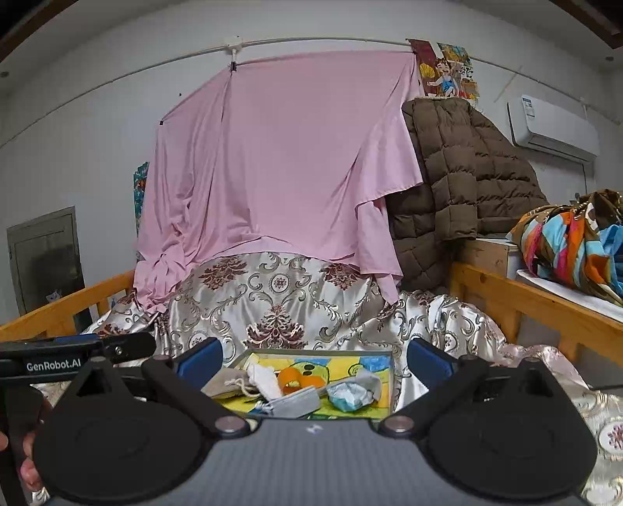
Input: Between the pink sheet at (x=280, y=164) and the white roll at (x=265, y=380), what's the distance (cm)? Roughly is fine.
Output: About 91 cm.
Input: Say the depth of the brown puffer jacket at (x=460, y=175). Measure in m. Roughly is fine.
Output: About 0.68 m.
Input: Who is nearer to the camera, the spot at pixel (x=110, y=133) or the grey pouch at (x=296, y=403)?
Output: The grey pouch at (x=296, y=403).
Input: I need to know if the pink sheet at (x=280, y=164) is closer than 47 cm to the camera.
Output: No.
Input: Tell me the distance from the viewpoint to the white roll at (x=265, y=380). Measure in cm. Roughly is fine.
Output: About 51 cm.
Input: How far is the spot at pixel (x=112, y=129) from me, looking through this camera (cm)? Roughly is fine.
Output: About 113 cm.
